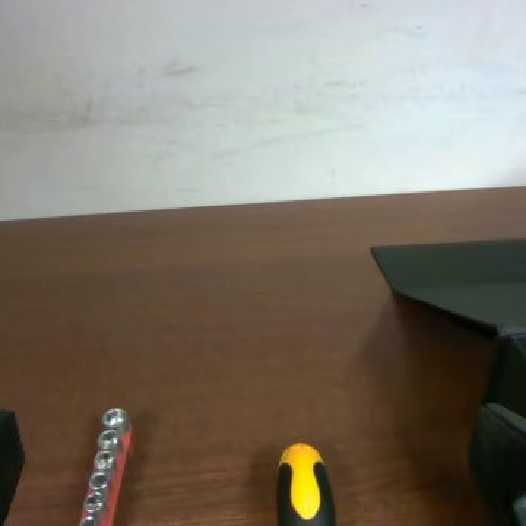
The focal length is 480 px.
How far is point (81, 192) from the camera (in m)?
0.584
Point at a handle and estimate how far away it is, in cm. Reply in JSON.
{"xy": [303, 487], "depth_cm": 23.4}
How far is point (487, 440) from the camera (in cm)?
8.9
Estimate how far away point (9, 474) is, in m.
0.091
